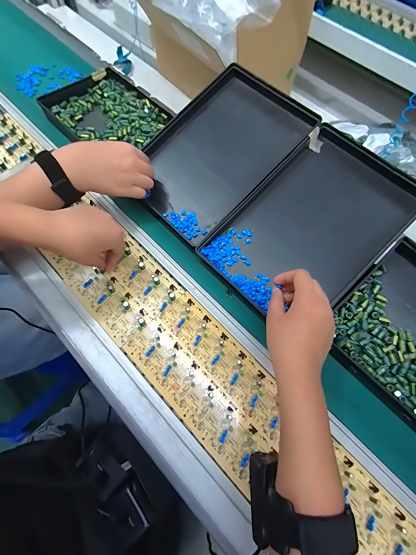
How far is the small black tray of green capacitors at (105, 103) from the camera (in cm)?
52.2
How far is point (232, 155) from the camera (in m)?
0.439
